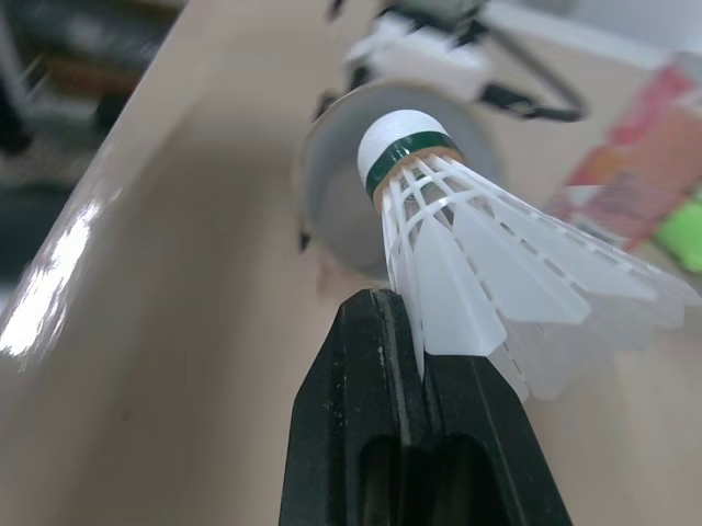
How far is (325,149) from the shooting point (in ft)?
0.445

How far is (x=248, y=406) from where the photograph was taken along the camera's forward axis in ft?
0.661

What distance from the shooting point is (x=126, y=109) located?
313mm

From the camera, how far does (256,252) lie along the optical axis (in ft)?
0.849

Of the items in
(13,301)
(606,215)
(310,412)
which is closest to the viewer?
(310,412)

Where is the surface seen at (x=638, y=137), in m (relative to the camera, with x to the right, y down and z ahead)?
(0.170, -0.076, 0.253)

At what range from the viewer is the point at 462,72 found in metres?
0.180

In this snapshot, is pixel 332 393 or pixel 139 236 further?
pixel 139 236

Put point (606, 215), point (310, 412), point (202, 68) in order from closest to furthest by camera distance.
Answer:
point (310, 412) → point (606, 215) → point (202, 68)

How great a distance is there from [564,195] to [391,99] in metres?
0.225

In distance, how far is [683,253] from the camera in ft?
1.112

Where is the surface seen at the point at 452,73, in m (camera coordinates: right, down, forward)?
(0.042, -0.081, 0.180)

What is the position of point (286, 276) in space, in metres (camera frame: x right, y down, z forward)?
(-0.039, 0.007, 0.253)

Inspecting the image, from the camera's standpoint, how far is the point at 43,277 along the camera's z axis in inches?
8.53

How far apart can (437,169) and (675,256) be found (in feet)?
1.136

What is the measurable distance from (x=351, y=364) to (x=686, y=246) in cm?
38.3

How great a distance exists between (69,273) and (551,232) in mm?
232

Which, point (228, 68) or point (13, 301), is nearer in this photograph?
point (13, 301)

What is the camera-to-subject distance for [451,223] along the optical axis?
8.9cm

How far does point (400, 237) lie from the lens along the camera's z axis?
9.3 centimetres

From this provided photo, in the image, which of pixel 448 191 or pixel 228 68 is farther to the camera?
pixel 228 68

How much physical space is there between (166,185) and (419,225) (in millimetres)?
231

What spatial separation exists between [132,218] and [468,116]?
0.203 metres
